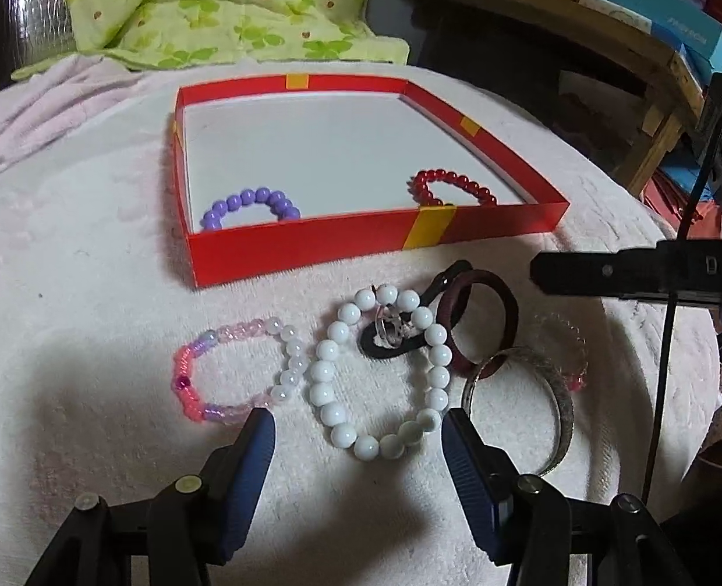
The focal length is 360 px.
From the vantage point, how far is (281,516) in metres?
0.105

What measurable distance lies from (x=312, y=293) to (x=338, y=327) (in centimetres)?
2.9

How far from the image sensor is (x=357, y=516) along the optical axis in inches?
4.33

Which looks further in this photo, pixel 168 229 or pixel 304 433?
pixel 168 229

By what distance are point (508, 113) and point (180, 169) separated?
526 millimetres

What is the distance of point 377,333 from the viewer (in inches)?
6.21

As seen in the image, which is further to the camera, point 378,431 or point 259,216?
point 259,216

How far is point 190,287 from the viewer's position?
0.164 metres

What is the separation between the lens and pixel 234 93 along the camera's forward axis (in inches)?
12.44

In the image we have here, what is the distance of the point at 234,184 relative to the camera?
216 millimetres

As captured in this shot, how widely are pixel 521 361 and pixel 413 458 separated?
0.079m

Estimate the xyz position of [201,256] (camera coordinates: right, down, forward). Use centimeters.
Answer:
(-7.0, -1.7, 14.6)

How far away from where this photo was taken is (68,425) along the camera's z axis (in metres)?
0.106

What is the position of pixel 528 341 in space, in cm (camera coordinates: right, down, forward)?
(9.0, 2.4, 17.5)

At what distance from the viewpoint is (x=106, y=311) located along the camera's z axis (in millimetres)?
147

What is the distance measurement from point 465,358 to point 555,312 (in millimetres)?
82

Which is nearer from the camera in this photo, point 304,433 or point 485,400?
point 304,433

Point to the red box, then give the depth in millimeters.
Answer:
[296,249], 169 millimeters
